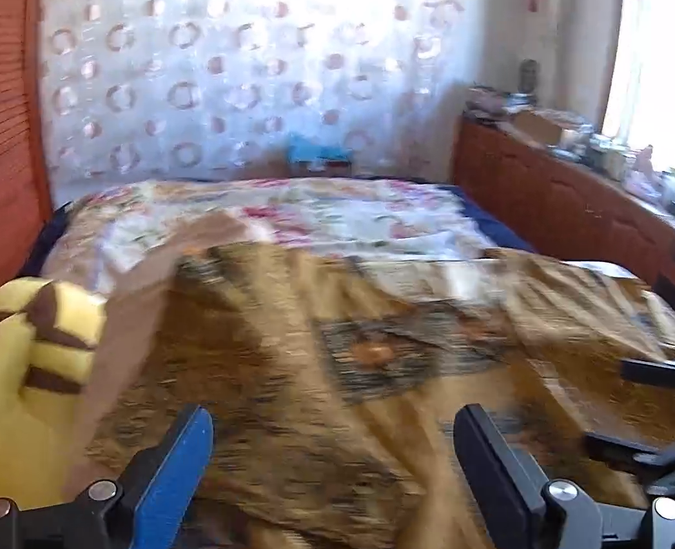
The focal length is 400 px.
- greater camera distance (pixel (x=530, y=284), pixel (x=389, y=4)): Pixel (x=389, y=4)
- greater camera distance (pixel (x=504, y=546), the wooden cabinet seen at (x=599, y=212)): The wooden cabinet seen at (x=599, y=212)
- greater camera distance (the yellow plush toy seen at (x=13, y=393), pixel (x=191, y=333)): The yellow plush toy seen at (x=13, y=393)
